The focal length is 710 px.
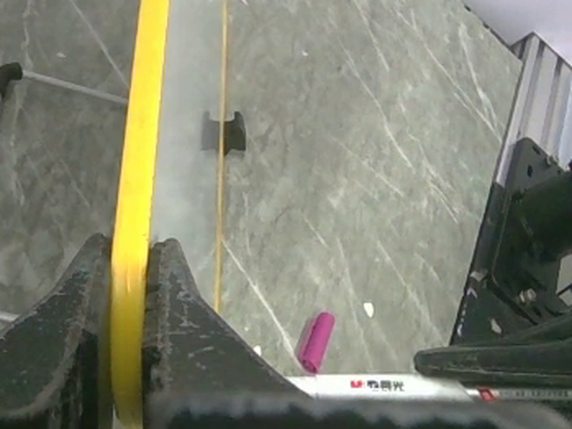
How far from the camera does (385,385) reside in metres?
0.213

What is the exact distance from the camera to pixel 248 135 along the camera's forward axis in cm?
51.5

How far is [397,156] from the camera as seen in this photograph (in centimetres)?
61.2

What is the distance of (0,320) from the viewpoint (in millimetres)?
350

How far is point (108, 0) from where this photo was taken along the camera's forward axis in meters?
0.484

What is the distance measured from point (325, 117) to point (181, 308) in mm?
486

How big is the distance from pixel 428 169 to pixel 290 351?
0.797 ft

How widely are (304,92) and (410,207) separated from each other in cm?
12.7

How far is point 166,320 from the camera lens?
0.322 feet

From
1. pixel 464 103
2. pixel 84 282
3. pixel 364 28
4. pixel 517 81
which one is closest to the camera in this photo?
pixel 84 282

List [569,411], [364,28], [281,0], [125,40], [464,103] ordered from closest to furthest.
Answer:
[569,411] < [125,40] < [281,0] < [364,28] < [464,103]

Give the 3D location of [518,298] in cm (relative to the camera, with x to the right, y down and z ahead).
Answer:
(18.4, 6.7, 61.4)

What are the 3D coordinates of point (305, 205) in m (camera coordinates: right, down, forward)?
(0.012, -0.007, 0.522)

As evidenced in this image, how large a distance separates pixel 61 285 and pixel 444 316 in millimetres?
486

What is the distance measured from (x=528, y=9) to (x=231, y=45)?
0.450m

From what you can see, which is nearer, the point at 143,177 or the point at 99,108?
the point at 143,177

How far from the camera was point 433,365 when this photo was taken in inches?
8.54

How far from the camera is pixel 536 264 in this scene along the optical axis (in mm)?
649

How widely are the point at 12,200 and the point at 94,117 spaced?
0.280 feet

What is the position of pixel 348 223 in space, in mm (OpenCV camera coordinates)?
(44, 6, 542)

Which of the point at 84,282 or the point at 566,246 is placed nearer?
the point at 84,282

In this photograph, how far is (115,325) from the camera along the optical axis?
10.7cm

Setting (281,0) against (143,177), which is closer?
(143,177)
